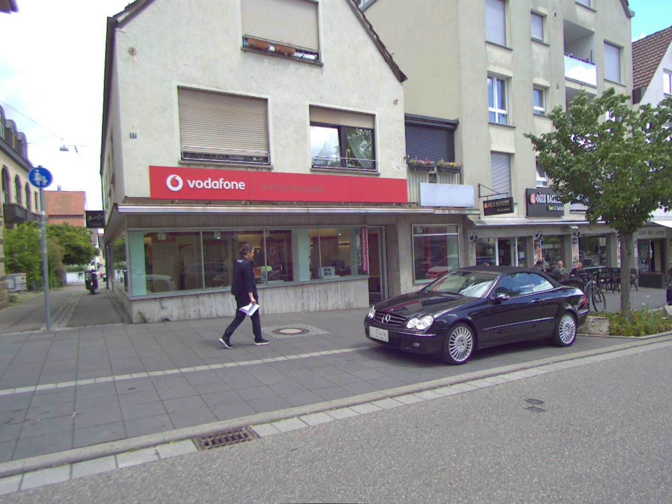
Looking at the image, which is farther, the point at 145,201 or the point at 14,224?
the point at 14,224

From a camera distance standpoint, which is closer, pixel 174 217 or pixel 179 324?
pixel 179 324

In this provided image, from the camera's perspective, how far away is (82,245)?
4181cm

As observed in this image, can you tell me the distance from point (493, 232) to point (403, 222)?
406 centimetres

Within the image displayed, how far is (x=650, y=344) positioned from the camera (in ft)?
24.6

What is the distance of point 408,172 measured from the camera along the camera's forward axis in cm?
1318

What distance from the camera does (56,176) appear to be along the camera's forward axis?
327 inches

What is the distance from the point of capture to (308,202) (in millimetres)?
11360

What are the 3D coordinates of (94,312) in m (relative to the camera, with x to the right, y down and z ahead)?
(-6.15, 1.47, 10.38)

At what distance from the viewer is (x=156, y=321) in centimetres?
907

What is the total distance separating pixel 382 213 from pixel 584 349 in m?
6.81

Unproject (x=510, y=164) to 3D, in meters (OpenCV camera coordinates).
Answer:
(6.58, -3.19, 15.76)

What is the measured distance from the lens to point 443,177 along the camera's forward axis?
14008mm

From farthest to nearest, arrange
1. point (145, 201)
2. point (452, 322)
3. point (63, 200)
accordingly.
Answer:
point (63, 200) > point (145, 201) > point (452, 322)

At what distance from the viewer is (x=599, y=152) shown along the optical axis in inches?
375

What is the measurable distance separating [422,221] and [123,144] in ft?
28.9

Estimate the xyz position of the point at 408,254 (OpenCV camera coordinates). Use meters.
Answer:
(2.29, 0.07, 13.21)

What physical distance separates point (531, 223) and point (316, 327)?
11343 millimetres

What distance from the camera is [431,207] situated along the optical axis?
40.8 ft

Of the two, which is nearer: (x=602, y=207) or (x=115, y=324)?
(x=115, y=324)

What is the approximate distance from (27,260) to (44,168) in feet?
64.2

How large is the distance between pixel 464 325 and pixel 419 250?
943 centimetres

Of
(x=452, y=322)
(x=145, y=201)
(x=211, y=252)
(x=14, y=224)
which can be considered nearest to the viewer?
(x=452, y=322)
